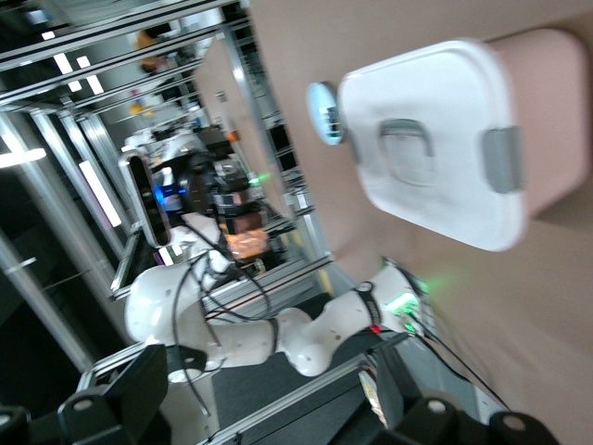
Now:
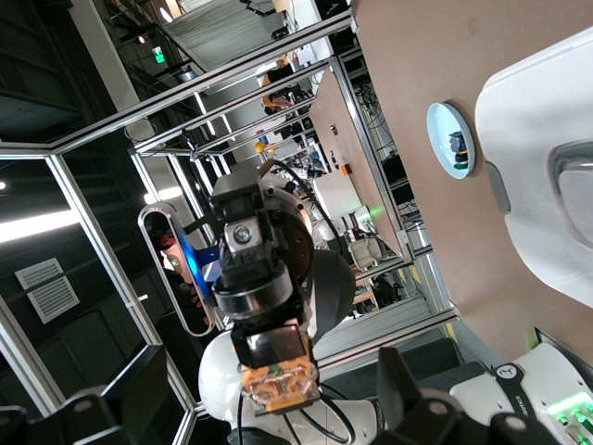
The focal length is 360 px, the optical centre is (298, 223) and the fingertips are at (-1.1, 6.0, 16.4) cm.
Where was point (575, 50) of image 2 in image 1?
[398, 65]
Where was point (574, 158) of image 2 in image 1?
[393, 128]
